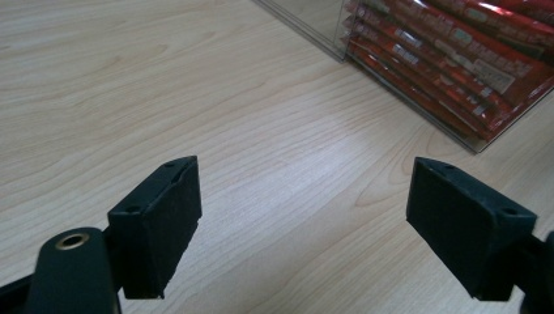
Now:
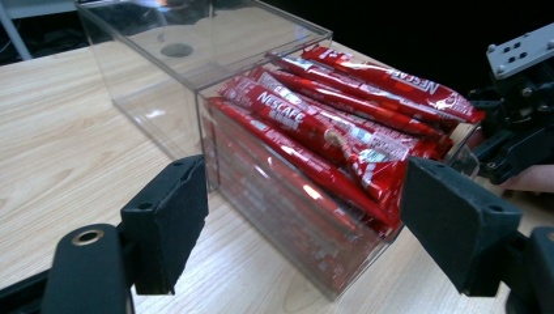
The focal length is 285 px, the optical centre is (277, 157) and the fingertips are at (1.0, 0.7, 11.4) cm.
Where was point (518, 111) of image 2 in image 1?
out of view
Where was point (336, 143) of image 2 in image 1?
out of view
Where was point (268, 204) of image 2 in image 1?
[424, 52]
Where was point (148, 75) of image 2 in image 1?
out of view
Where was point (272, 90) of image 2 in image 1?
out of view
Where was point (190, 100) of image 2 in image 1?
out of view
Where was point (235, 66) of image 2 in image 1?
out of view
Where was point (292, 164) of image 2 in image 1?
out of view
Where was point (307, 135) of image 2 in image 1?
out of view
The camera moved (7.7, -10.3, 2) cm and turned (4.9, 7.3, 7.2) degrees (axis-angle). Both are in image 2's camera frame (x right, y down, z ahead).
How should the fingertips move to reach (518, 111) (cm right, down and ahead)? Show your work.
Same point in image 1: out of view, so can't triangulate
Depth by eye: about 24.1 cm
Right of the camera: about 20.6 cm
Down from the camera: about -3.9 cm
Offset = (right, down, depth) - fingertips = (20.6, -3.9, 24.1) - (1.0, 0.7, 11.4) = (19.6, -4.6, 12.7) cm
If I closed now, would that point be between the fingertips? no
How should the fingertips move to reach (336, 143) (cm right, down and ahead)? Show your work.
Same point in image 1: out of view, so can't triangulate
Depth by eye: about 16.4 cm
Right of the camera = (x - centre x) * depth / focal length = (336 - 277) * 16.4 / 285 = 3.4 cm
Down from the camera = (y - centre y) * depth / focal length = (143 - 157) * 16.4 / 285 = -0.8 cm
Offset = (right, down, depth) - fingertips = (3.4, -0.8, 16.4) - (1.0, 0.7, 11.4) = (2.4, -1.5, 5.0) cm
If I closed now, would that point be between the fingertips? no
